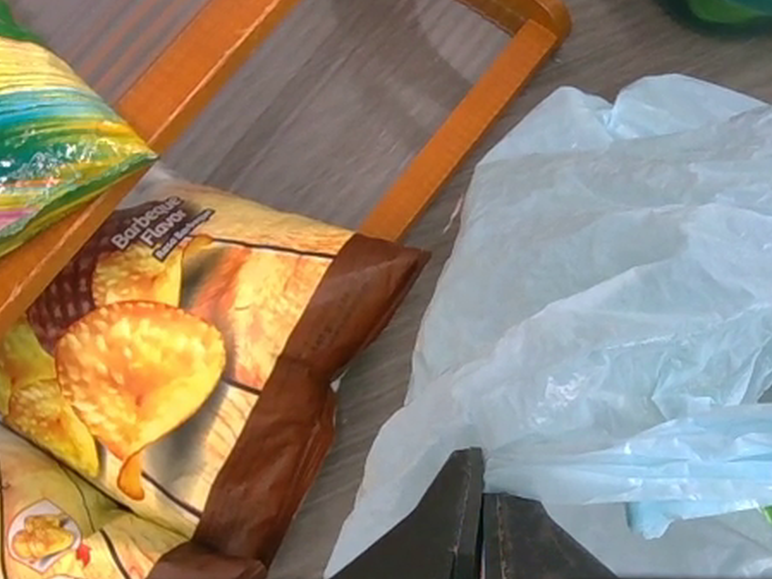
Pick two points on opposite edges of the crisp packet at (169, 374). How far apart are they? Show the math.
Actual size ≈ 14.1 cm
Endpoints: (108, 491), (260, 205)
Size in pixels = √((260 - 108)² + (491 - 205)²) = 324 px
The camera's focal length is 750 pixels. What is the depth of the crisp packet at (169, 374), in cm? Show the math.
Distance = focal length · actual size / size in pixels = 750 · 14.1 / 324 = 32.6 cm
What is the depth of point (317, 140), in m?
0.413
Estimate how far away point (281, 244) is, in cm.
31.5
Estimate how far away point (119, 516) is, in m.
0.322
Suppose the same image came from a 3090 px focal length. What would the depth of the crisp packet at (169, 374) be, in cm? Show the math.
Distance = focal length · actual size / size in pixels = 3090 · 14.1 / 324 = 134.5 cm
